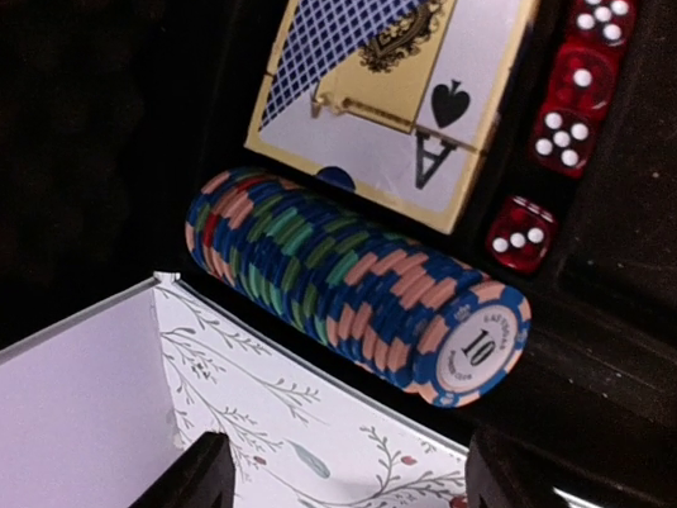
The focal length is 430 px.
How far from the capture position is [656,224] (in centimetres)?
9.7

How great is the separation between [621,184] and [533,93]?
36 millimetres

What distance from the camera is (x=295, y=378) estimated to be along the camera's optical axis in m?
0.180

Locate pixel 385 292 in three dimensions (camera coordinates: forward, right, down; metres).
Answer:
(0.105, 0.011, 0.009)

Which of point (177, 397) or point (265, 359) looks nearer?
point (265, 359)

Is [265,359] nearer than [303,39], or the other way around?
[303,39]

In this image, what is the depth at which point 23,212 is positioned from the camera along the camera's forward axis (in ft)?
0.316

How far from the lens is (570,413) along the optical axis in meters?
0.115

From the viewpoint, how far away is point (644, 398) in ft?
0.357

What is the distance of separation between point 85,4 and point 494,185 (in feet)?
0.392

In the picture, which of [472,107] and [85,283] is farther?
[85,283]

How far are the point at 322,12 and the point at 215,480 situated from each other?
4.65 inches

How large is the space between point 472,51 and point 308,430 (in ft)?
0.542

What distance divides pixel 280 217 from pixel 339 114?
3.3 cm

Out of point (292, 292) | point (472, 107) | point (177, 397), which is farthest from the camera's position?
point (177, 397)

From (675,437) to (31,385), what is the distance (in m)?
0.297

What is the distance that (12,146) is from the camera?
3.40 inches

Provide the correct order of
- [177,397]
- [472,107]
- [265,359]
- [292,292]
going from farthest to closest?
[177,397]
[265,359]
[292,292]
[472,107]

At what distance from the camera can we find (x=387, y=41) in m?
0.097

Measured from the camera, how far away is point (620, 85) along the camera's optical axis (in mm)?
85

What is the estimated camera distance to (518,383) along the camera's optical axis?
124mm

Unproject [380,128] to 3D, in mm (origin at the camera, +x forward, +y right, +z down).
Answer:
(103, 10, -31)

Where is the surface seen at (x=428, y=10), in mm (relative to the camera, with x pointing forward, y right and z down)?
(91, 22, -59)
